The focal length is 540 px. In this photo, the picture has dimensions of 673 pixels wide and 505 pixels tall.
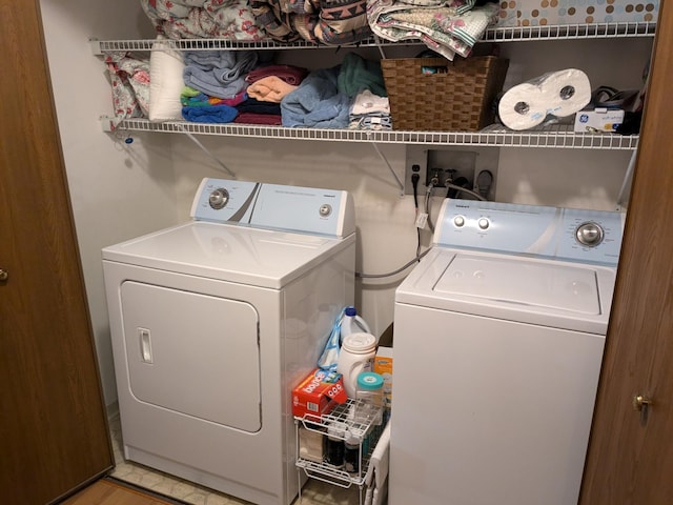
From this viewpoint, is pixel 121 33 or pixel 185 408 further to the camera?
pixel 121 33

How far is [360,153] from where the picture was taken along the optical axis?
2.33 meters

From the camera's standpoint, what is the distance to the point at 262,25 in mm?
1940

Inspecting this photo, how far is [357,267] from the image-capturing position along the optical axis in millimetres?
2490

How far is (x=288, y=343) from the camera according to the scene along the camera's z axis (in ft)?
5.96

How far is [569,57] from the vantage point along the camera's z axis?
1.91 metres

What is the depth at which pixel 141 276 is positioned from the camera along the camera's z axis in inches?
76.3

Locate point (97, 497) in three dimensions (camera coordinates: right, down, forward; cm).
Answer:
(-94, 96, 211)

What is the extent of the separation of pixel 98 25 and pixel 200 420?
168cm

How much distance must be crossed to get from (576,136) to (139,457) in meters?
2.07

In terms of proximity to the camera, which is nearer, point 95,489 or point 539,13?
point 539,13

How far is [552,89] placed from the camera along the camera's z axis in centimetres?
168

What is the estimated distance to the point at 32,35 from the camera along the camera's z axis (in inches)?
67.6

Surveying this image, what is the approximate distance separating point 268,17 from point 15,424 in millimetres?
1655

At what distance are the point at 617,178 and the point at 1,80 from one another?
2093 millimetres

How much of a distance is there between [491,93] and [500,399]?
3.35 ft

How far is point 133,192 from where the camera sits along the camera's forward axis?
8.39 feet

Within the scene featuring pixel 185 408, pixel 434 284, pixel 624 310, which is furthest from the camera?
pixel 185 408

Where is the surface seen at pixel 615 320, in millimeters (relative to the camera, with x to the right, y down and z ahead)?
(626, 152, 1205)

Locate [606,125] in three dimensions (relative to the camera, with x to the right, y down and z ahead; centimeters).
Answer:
(82, -39, 164)

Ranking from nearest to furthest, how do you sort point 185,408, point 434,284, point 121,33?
point 434,284 < point 185,408 < point 121,33

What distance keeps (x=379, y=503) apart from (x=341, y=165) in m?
1.37

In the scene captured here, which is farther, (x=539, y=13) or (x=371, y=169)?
(x=371, y=169)
